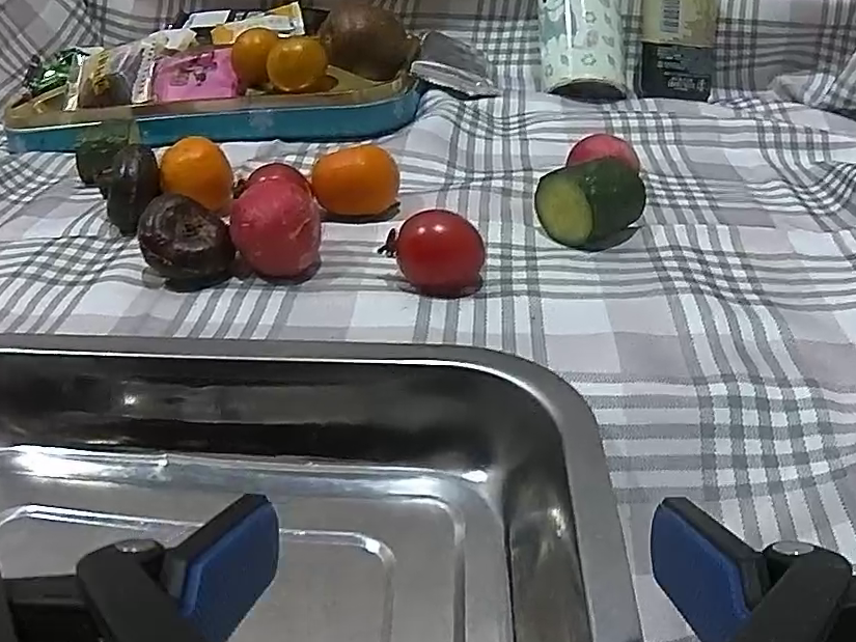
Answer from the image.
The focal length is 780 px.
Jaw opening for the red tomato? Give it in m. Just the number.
0.041

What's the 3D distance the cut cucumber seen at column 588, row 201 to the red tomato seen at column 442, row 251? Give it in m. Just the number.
0.073

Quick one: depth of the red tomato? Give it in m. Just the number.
0.309

